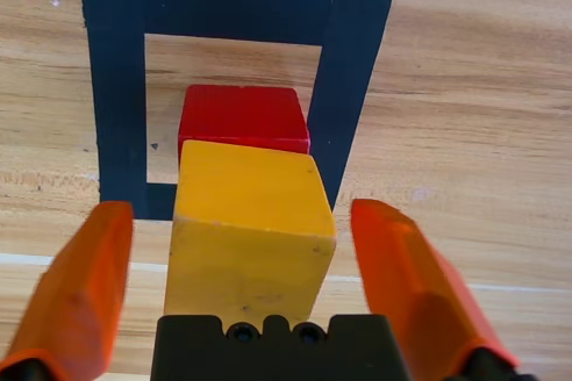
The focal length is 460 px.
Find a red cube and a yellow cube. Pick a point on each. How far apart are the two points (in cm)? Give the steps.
Red cube: at (241, 120), depth ≈ 14.5 cm
Yellow cube: at (251, 222), depth ≈ 10.9 cm
Difference in the image plane ≈ 3.0 cm
Depth difference = 14.5 − 10.9 = 3.6 cm
Distance = √(difference in the image plane² + depth difference²) = √(3.0² + 3.6²) = 4.7 cm
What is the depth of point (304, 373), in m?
0.074
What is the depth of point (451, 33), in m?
0.156
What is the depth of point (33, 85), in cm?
16.8
